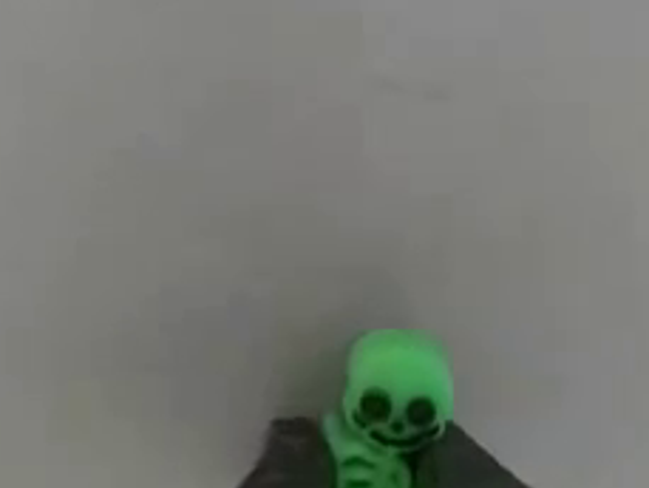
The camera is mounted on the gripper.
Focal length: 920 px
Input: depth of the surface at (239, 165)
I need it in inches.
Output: 4.2 in
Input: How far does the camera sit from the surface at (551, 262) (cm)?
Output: 11.5 cm
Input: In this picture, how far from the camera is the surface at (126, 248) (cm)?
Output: 10.7 cm
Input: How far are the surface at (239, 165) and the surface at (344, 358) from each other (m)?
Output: 0.027 m
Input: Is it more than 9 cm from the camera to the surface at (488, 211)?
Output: Yes
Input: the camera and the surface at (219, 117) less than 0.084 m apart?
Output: No
